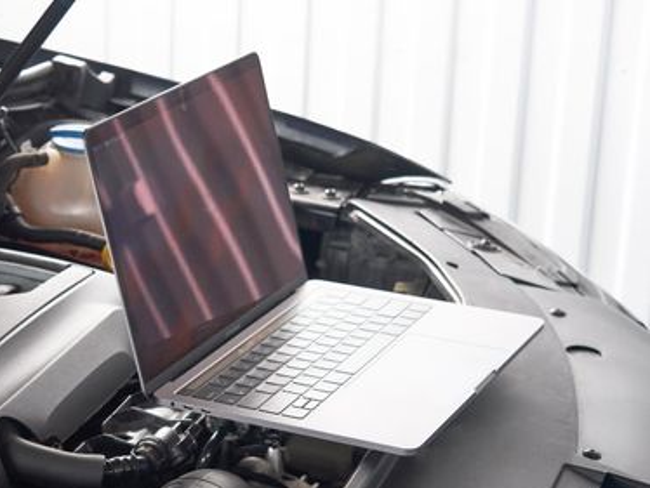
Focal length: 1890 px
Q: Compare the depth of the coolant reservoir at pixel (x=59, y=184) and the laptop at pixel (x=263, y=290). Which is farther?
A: the coolant reservoir
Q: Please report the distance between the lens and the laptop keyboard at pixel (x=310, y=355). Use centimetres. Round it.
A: approximately 145 cm
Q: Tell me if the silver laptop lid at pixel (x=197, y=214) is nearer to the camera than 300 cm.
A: yes
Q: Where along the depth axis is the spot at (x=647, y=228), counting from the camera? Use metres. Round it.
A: approximately 2.33 m
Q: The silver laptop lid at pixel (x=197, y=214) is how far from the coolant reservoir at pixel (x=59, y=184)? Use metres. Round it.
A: approximately 0.34 m
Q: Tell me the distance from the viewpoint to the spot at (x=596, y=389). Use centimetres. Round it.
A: approximately 144 cm
